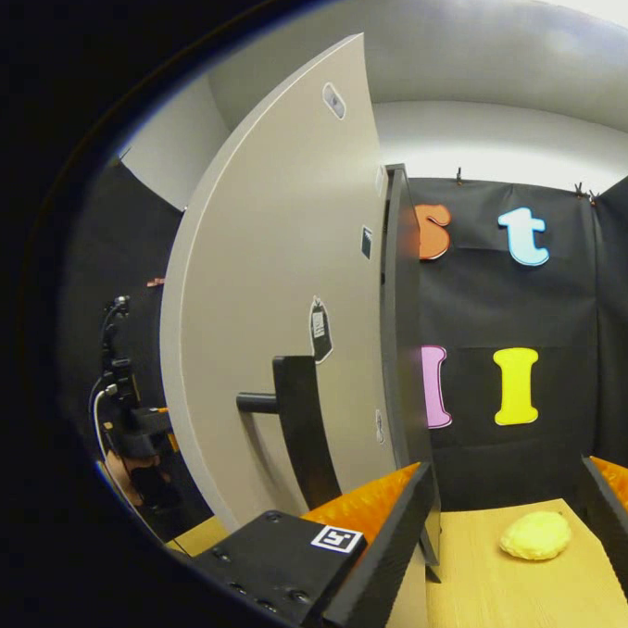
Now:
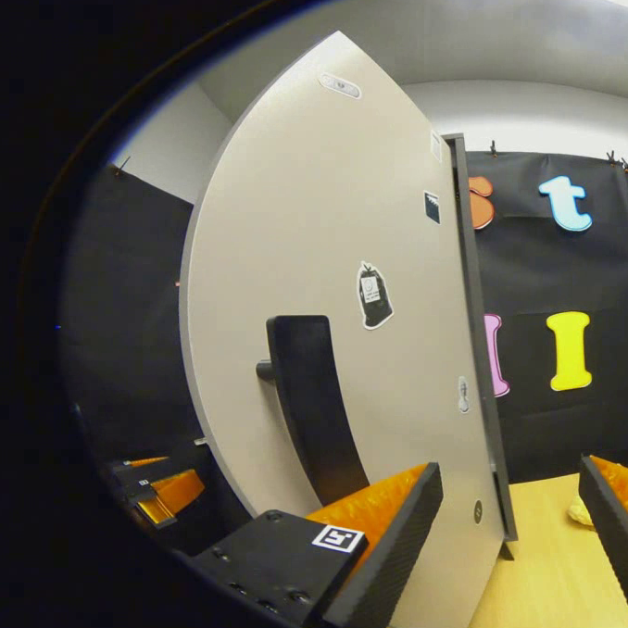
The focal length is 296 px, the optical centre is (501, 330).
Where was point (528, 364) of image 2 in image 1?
[472, 397]
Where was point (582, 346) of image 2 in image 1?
[528, 382]
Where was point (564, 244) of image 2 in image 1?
[518, 278]
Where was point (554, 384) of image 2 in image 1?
[498, 419]
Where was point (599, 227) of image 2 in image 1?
[556, 262]
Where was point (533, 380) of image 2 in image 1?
[477, 413]
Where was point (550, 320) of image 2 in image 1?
[497, 354]
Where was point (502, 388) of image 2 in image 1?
[443, 420]
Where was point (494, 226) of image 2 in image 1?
[447, 257]
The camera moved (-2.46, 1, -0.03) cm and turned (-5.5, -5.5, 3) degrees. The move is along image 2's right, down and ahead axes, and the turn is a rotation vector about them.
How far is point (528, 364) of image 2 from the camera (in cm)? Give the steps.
Match in image 1: (472, 397)
Lens distortion: too large to triangulate
Estimated depth: about 29.2 cm
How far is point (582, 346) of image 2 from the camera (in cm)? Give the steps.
Match in image 1: (528, 382)
Lens distortion: too large to triangulate
Estimated depth: about 29.8 cm
